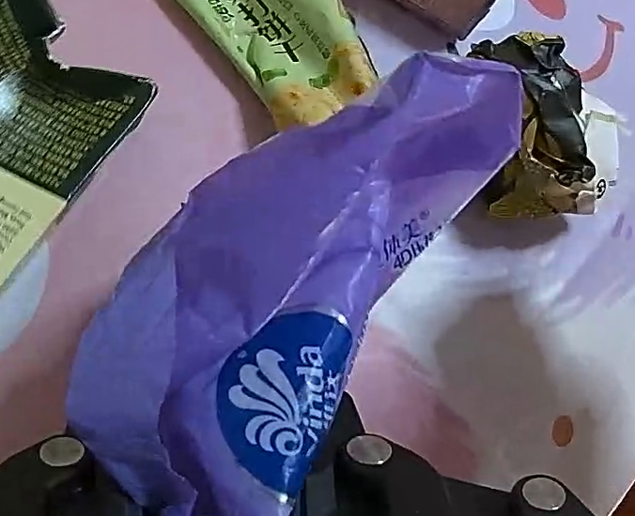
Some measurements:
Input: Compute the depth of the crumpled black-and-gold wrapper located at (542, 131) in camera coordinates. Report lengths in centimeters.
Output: That's 18.4 cm.
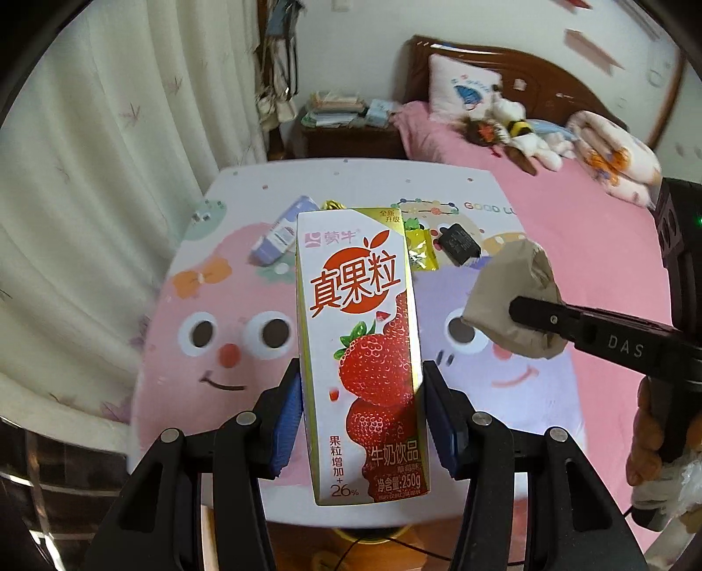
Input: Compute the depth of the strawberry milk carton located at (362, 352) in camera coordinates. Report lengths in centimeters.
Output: That's 9.1 cm.
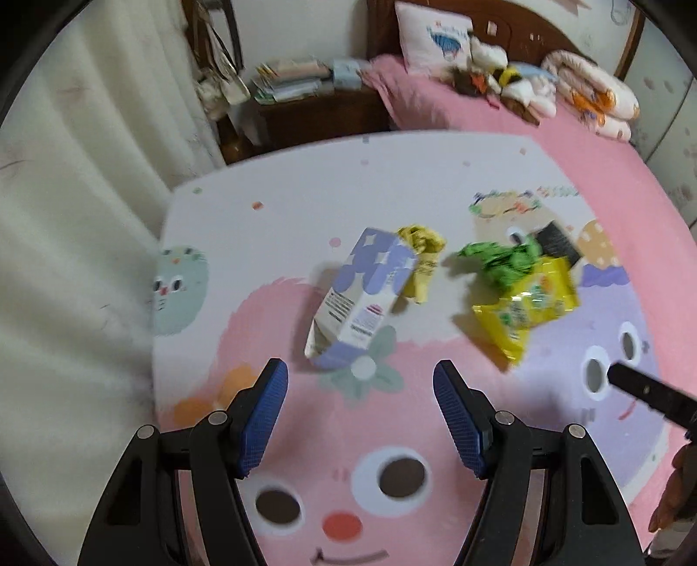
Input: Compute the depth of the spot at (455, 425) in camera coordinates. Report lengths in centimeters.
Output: That's 8.7 cm.
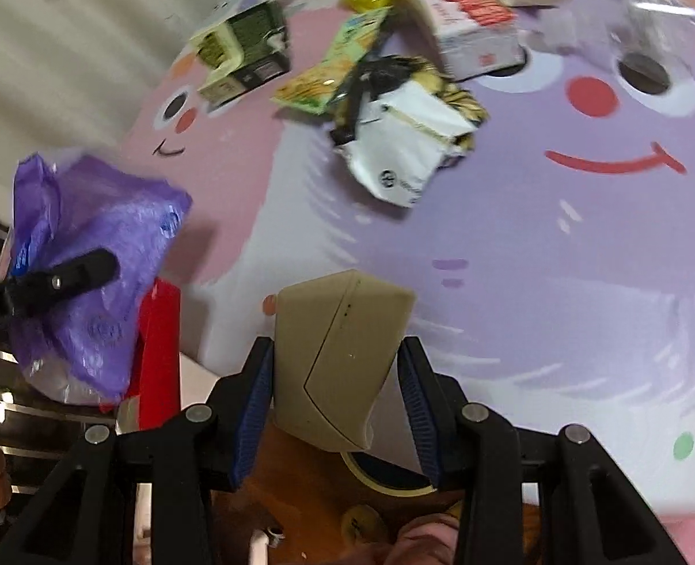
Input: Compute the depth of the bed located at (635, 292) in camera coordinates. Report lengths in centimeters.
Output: That's 11.7 cm.
